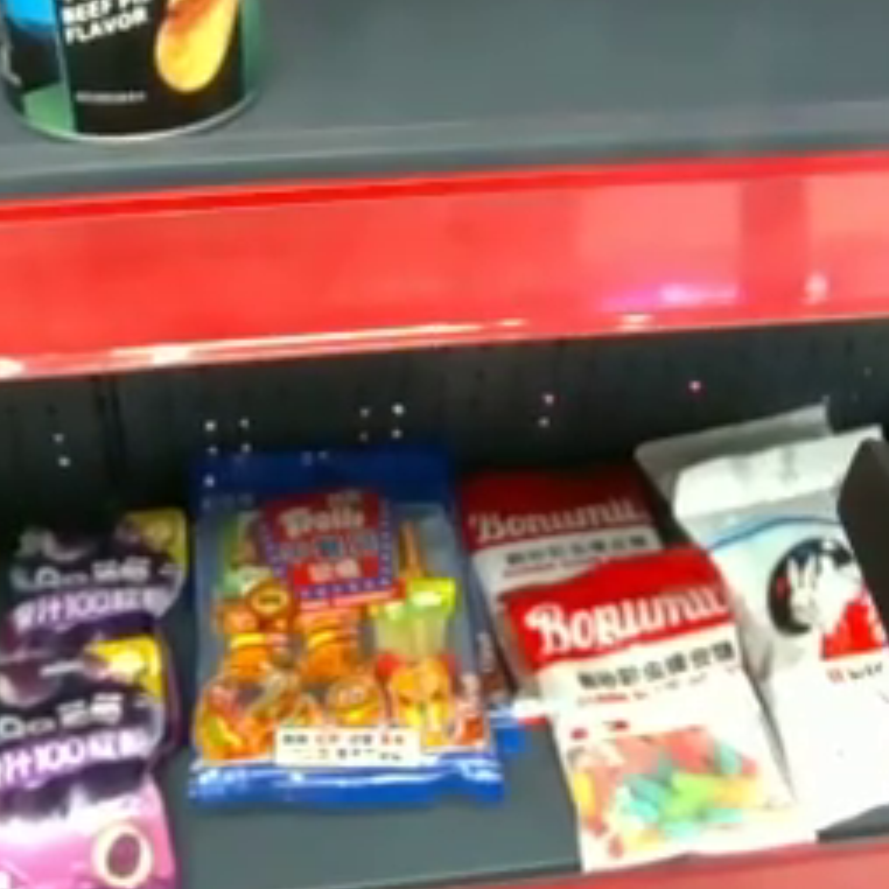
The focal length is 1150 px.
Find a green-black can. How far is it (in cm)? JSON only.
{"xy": [117, 1], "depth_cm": 24.6}
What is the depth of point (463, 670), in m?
0.627
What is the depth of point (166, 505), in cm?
74.5
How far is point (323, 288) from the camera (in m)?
0.269
